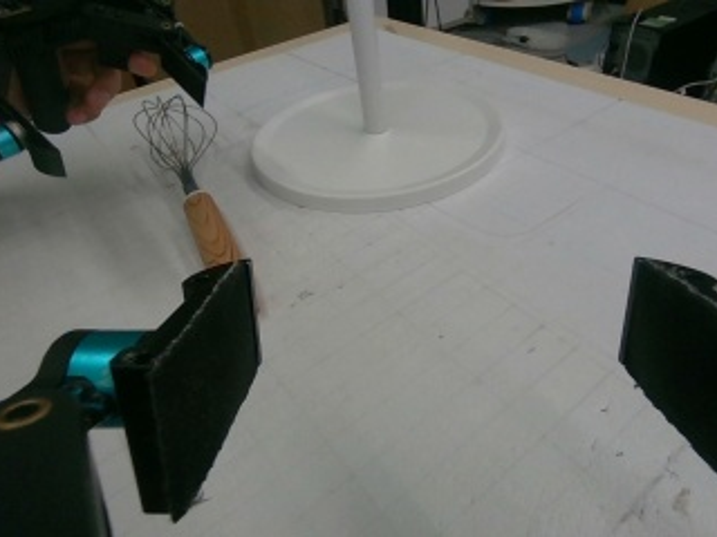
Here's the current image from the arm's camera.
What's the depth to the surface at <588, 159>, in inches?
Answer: Close to 13.8 inches.
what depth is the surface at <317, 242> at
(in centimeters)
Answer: Around 31.8 centimeters.
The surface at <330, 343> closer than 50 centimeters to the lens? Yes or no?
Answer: yes
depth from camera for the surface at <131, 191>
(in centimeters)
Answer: The camera is 40.4 centimeters from the surface at <131, 191>.
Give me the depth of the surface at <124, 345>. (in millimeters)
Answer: Looks like 77 millimeters.
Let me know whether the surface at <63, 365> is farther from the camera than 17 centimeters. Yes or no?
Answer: no
